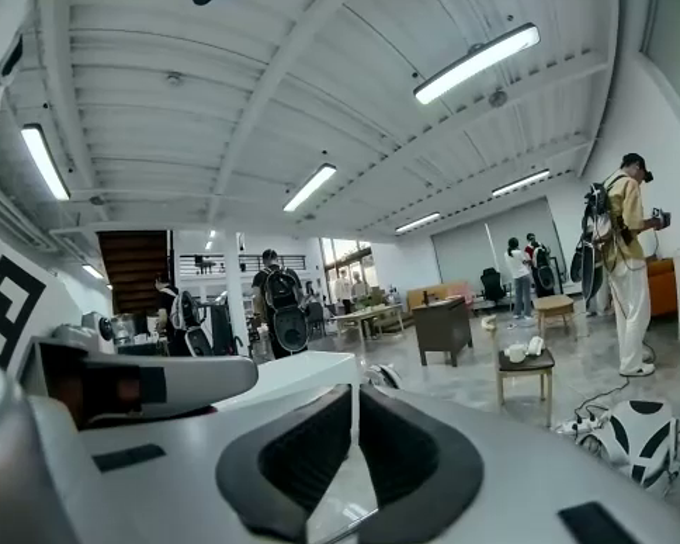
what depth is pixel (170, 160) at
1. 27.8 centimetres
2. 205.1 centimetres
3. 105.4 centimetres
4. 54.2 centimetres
2.

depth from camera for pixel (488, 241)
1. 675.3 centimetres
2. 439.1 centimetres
2.

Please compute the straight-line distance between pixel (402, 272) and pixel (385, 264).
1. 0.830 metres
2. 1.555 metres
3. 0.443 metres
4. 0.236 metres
3.

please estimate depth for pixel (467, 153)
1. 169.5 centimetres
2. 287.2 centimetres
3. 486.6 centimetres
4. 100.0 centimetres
2.

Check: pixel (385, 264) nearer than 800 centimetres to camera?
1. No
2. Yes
2.

